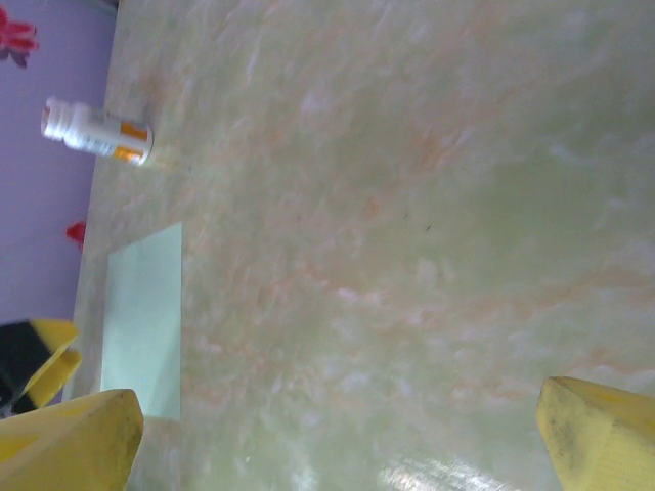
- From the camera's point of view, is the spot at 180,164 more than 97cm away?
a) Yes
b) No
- b
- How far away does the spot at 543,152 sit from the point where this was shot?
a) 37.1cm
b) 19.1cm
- b
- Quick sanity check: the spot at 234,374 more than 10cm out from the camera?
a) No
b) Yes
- b
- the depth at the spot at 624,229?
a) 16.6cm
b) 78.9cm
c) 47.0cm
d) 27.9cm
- a
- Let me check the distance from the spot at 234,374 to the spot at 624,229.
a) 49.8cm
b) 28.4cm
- b
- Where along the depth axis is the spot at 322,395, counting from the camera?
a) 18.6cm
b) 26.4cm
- b
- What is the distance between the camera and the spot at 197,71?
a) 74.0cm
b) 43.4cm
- b
